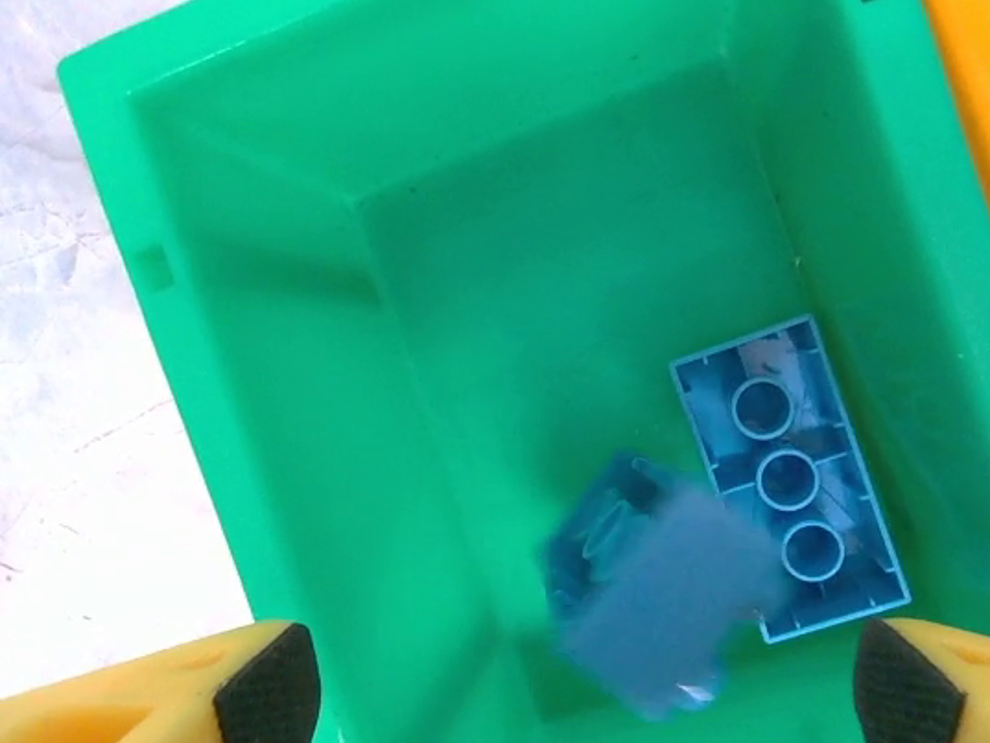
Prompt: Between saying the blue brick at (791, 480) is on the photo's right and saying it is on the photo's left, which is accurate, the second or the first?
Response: the first

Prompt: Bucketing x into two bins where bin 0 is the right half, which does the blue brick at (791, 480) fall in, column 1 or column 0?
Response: column 0

